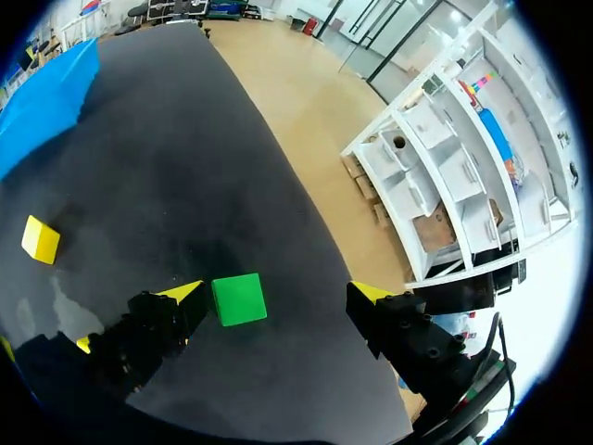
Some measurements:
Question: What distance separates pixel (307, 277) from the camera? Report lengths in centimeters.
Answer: about 15.6 centimeters

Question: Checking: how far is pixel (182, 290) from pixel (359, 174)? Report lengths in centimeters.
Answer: about 137.6 centimeters

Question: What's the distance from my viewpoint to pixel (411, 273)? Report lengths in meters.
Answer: about 1.226 meters

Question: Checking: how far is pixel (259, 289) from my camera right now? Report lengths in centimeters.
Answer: about 11.4 centimeters

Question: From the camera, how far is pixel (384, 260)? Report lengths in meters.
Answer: about 1.164 meters

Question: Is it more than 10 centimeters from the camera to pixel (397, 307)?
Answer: no

